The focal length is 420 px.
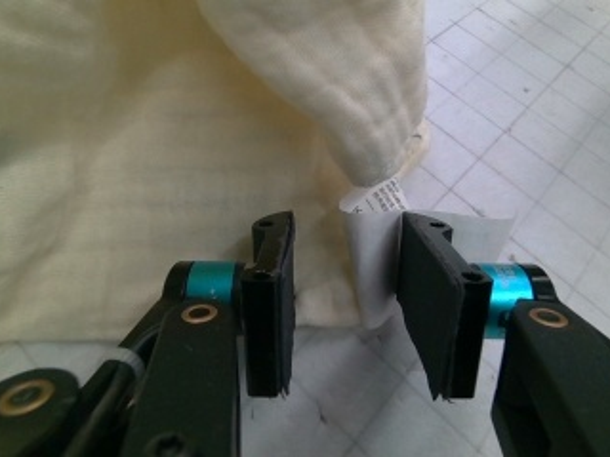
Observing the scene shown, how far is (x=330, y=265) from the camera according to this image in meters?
0.095

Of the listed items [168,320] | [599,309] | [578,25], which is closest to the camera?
[168,320]

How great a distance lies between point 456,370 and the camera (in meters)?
0.067

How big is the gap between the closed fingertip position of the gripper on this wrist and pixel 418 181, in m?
0.041

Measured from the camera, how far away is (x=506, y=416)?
2.58 inches

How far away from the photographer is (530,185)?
0.465 ft

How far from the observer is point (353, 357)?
0.106m

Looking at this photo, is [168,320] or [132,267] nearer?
[168,320]

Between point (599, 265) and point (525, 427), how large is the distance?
92 millimetres

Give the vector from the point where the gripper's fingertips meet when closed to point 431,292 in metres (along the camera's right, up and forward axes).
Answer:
(0.013, -0.004, -0.038)

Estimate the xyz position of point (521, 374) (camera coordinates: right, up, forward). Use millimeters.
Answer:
(32, -22, 61)

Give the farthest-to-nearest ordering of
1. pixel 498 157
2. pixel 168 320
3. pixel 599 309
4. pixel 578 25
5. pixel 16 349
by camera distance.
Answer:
pixel 578 25 → pixel 498 157 → pixel 599 309 → pixel 16 349 → pixel 168 320

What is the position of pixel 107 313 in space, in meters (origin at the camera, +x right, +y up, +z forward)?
(-0.043, -0.019, 0.090)

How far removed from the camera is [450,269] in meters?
0.070

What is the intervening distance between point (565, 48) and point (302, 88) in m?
0.171

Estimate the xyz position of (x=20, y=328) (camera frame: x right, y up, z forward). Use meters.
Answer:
(-0.066, -0.023, 0.096)

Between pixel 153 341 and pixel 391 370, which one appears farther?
pixel 391 370

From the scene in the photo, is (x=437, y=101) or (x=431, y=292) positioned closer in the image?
(x=431, y=292)

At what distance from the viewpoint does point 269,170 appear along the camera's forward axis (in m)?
0.119

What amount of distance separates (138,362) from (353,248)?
0.151 ft

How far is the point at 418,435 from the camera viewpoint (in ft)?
0.325

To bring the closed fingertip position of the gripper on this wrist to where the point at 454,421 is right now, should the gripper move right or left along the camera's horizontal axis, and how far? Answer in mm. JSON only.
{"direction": "right", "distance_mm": 27}

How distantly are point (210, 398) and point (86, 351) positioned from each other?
0.167 ft

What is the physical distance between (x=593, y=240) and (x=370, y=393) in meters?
0.093

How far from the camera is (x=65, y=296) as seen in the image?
0.090 meters

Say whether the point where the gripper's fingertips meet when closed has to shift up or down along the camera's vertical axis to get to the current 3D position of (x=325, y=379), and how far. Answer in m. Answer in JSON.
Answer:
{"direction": "down", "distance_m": 0.030}
